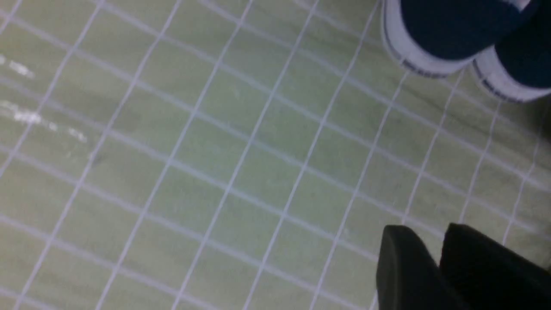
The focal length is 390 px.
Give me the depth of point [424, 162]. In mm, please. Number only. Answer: 335
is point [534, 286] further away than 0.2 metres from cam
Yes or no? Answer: no
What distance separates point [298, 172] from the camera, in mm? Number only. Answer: 311
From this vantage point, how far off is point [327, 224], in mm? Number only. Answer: 312
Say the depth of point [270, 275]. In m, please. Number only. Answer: 0.299
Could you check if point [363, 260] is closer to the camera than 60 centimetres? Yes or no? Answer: yes
